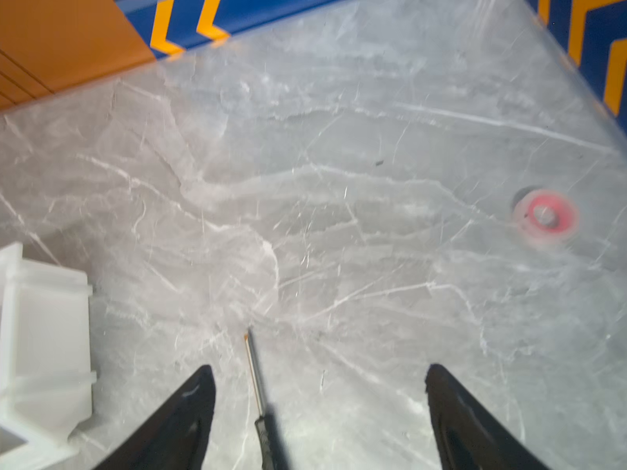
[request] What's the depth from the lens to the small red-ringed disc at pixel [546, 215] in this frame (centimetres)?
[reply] 25.1 centimetres
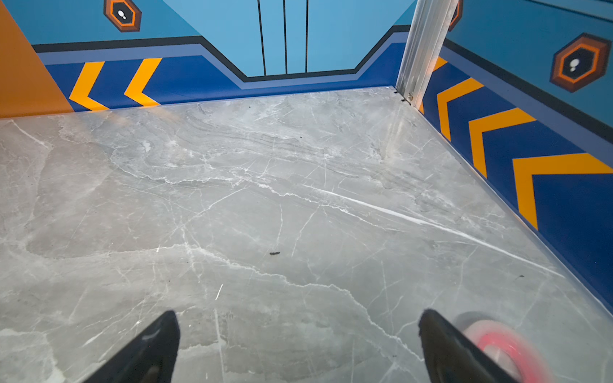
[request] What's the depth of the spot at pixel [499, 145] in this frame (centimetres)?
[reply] 31.6 centimetres
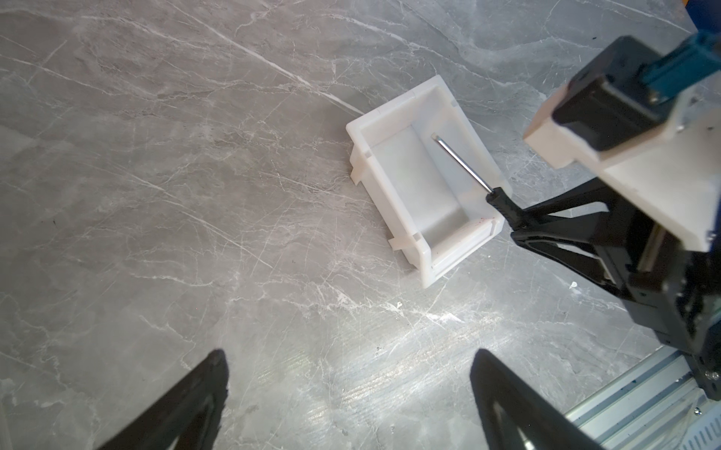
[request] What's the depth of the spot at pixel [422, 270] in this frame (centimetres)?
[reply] 25.5 centimetres
